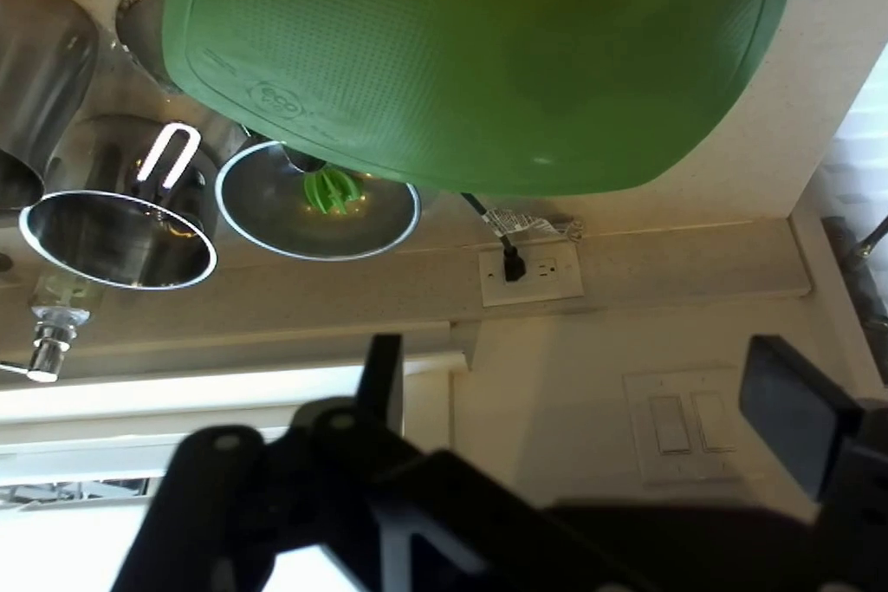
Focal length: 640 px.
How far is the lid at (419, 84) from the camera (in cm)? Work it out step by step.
Physical size ≈ 26.2 cm
Endpoints: (178, 84), (748, 84)
Size in the image = 748 − 178 = 570 px
Distance from the camera = focal length × physical size ÷ size in the image = 640 × 26.2 ÷ 570 = 29.4 cm
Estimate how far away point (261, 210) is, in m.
0.654
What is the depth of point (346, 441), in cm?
10.9
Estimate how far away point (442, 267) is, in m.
0.803
